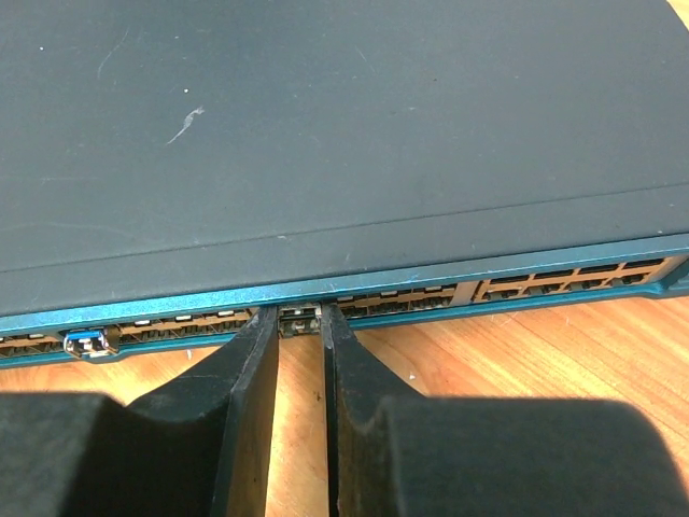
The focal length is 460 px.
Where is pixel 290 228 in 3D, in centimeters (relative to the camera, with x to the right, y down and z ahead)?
(-1.7, -0.9, 14.6)

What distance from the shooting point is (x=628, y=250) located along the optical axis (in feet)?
0.45

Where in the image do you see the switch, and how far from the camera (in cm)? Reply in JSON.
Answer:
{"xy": [297, 140], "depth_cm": 16.2}

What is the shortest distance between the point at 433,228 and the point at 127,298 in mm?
95

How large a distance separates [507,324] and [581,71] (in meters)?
0.09

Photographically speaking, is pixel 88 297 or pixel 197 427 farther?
pixel 88 297

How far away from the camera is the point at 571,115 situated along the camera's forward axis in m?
0.16

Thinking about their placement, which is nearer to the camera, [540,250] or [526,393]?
[540,250]

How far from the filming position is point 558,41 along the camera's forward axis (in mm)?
177

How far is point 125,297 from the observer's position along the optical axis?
0.450ft

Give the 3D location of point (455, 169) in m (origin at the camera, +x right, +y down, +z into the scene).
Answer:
(0.036, -0.029, 0.152)

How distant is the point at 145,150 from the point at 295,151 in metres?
0.06

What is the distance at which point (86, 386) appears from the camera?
0.552ft

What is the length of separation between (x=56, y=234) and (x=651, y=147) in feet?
0.64

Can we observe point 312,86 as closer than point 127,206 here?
No

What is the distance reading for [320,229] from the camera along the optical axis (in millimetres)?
145

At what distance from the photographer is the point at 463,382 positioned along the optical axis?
0.16 m

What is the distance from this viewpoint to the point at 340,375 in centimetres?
8.9

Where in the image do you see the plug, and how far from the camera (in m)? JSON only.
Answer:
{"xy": [299, 319], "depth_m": 0.154}
